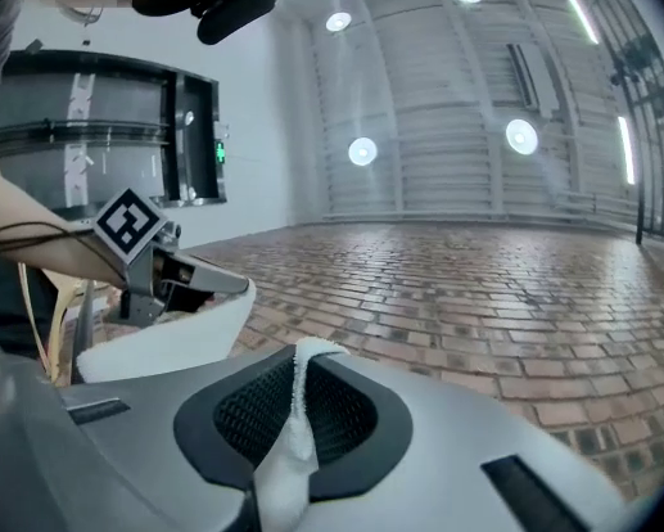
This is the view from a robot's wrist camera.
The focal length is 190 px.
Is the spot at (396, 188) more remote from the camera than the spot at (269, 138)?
yes

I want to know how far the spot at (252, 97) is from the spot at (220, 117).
about 0.9 metres

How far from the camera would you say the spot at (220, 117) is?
about 2.1 metres

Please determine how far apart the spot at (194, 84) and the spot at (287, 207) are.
about 2.7 metres

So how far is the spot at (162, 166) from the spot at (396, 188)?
about 4.1 metres

